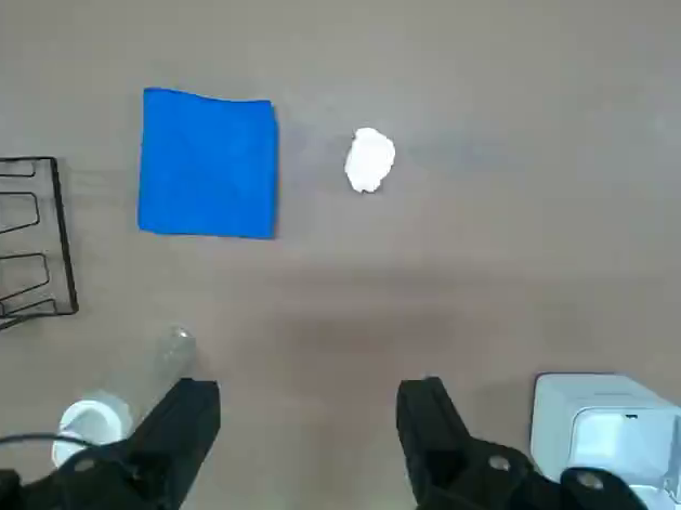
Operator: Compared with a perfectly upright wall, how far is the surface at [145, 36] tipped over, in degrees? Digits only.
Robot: 90
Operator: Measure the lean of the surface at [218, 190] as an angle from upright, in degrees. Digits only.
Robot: 87
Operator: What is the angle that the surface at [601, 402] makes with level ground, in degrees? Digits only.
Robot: 87
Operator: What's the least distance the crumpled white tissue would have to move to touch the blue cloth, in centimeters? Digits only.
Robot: 9.0
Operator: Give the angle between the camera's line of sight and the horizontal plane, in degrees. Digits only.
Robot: 81
